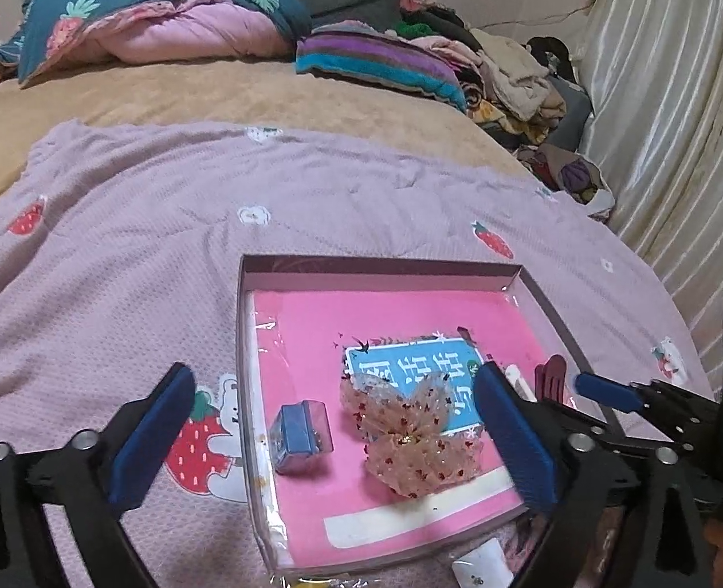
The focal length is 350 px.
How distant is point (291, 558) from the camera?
6.12 inches

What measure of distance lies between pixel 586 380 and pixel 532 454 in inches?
7.55

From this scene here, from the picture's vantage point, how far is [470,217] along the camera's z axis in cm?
48.6

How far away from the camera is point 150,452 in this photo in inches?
2.79

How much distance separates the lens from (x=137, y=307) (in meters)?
0.228

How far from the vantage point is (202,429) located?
195 millimetres

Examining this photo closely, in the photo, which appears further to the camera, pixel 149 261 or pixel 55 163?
pixel 55 163

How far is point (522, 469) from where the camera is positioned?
81mm

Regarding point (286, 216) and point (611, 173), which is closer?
point (286, 216)

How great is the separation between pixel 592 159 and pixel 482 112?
2.360ft

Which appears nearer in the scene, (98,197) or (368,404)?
(368,404)

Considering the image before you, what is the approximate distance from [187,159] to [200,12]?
831mm

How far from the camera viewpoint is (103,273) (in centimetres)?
23.1

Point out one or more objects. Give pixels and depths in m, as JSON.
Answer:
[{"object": "wide bed", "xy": [114, 101], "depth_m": 0.521}]

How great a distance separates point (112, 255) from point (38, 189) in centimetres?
16.4

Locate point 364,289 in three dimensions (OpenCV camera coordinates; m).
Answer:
(0.003, -0.005, 0.325)

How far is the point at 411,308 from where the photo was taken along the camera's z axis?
0.330 metres

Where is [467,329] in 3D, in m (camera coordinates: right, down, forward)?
(0.103, 0.035, 0.331)
